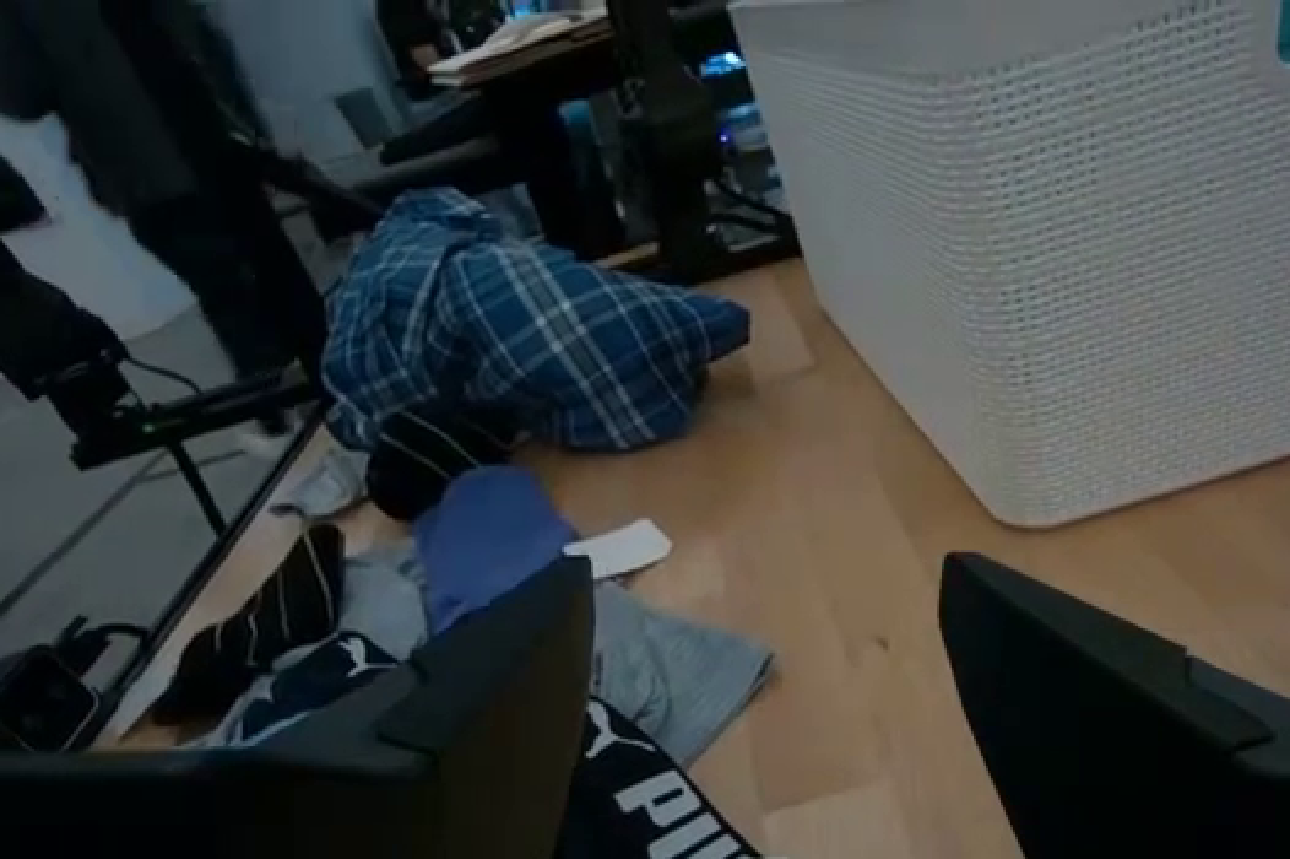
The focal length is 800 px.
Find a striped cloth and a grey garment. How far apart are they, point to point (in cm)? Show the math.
Striped cloth: pixel (477, 320), depth ≈ 52.4 cm
Grey garment: pixel (678, 671), depth ≈ 33.2 cm
Gap in the image plane ≈ 22.2 cm
Depth gap = 52.4 - 33.2 = 19.2 cm
Distance = √(gap in the image plane² + depth gap²) = √(22.2² + 19.2²) = 29.4 cm
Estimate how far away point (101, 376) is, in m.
0.777
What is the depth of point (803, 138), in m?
0.437
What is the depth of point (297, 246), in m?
0.714
